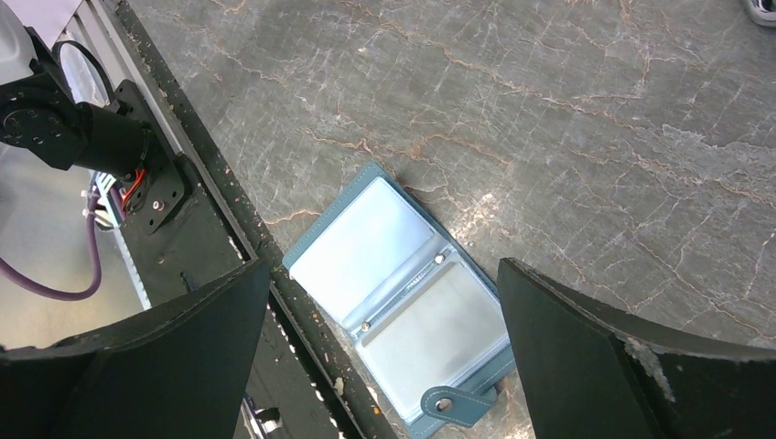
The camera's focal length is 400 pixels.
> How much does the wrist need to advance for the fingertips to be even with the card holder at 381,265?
Approx. 6.3 centimetres.
